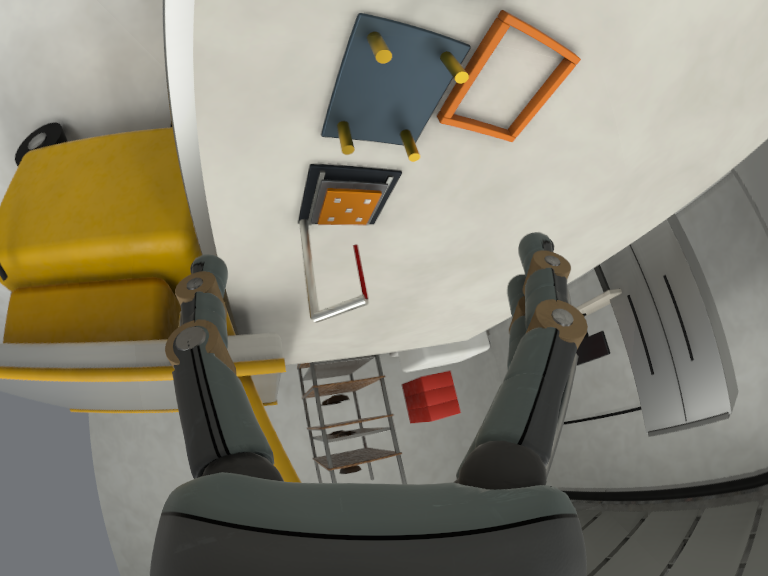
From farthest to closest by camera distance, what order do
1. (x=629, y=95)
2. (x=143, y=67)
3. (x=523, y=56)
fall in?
(x=143, y=67) → (x=629, y=95) → (x=523, y=56)

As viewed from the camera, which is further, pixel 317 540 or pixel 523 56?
pixel 523 56

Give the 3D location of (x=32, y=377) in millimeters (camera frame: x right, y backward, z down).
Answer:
(-912, -443, 232)

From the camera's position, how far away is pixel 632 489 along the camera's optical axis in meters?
3.386

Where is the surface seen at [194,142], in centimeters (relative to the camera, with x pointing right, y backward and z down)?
(-24.9, -34.0, -19.1)

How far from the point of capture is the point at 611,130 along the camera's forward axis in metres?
0.450

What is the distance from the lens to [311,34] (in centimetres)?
25.5

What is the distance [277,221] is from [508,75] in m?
0.446

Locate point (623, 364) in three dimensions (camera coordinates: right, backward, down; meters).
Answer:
(3.729, -3.925, 1.191)

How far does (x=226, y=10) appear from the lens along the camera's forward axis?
0.657 feet

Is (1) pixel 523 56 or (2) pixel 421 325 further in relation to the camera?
(2) pixel 421 325

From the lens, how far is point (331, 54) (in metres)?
0.284

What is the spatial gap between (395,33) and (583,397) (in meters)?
5.979

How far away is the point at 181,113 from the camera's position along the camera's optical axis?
293 millimetres

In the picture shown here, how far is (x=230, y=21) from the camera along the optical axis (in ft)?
0.699

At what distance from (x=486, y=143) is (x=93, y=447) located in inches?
261.48

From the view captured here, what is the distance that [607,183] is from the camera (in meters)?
0.624

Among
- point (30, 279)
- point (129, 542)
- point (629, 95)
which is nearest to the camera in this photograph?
point (629, 95)

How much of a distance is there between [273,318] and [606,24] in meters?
1.100

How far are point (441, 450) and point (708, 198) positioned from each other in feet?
20.076

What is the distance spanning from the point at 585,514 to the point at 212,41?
626.5 centimetres

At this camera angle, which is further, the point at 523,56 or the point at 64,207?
the point at 64,207

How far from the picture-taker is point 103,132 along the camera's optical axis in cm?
90.2
